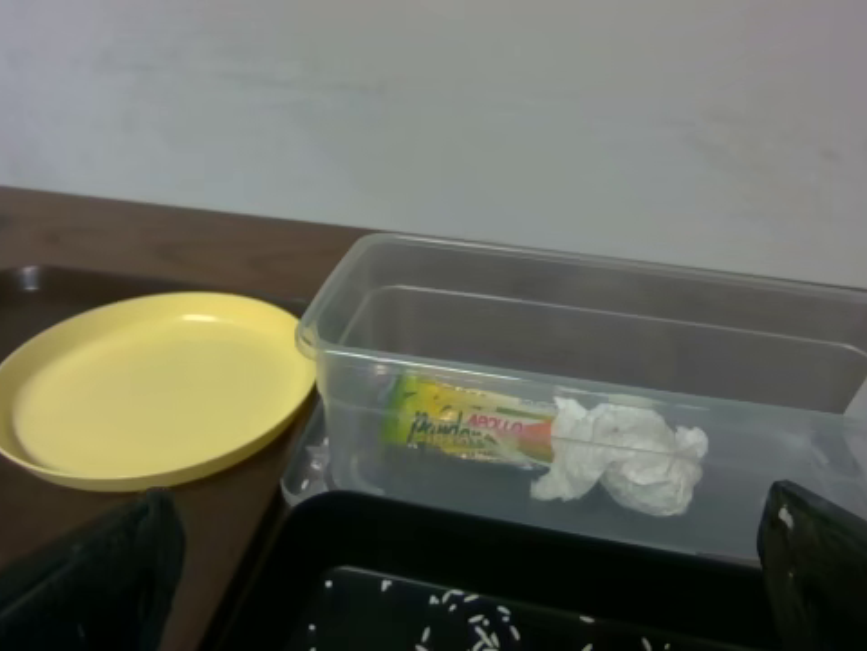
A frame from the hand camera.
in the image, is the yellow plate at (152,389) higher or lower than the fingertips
Higher
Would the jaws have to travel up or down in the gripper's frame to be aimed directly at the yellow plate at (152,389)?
down
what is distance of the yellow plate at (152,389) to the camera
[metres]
0.364
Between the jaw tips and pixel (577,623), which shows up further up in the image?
The jaw tips
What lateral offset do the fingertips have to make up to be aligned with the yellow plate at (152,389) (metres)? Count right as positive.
-0.193
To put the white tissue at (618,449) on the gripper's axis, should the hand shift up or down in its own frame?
down
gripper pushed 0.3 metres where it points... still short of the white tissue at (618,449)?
No
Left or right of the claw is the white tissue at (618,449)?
right
